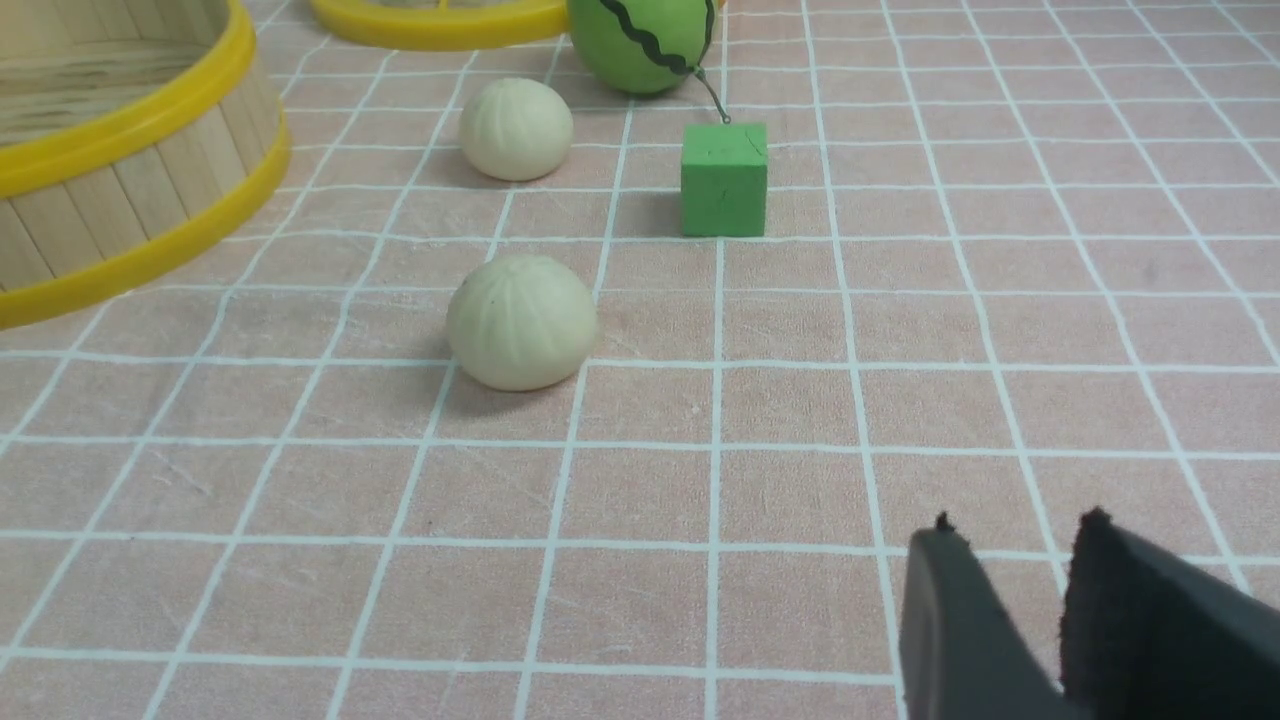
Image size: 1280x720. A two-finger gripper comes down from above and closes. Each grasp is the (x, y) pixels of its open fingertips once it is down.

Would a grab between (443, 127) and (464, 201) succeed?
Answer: No

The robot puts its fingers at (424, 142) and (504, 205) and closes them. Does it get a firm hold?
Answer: No

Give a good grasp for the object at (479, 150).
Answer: [[437, 144], [600, 147]]

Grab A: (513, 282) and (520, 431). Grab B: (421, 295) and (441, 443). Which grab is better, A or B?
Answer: A

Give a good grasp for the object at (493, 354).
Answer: [[427, 357], [624, 329]]

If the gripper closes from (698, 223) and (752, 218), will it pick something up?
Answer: No

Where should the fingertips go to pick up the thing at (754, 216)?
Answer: [[659, 198], [788, 198]]

